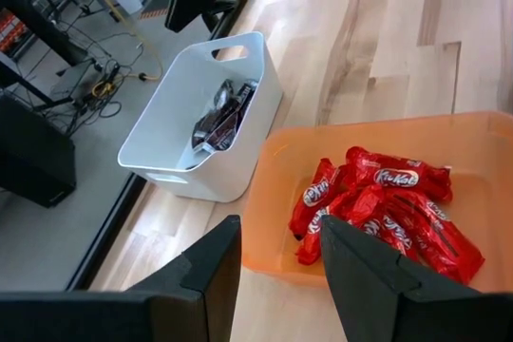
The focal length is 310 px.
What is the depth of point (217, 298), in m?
0.068
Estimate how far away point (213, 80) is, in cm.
44.4
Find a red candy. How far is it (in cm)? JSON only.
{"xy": [450, 253], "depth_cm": 20.7}
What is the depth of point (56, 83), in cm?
327.5
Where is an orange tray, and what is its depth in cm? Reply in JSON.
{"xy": [473, 142], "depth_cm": 22.3}
